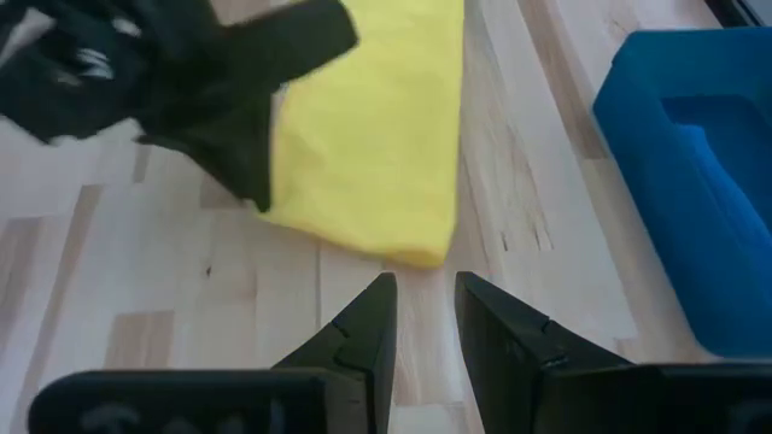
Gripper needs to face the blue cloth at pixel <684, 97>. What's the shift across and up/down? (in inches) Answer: Right by 10.8 inches, up by 1.3 inches
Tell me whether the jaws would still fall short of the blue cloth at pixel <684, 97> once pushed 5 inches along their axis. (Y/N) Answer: Y
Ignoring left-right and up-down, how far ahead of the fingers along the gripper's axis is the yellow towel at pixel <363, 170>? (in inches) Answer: 8.4 inches
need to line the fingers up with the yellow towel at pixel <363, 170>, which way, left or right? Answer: Left
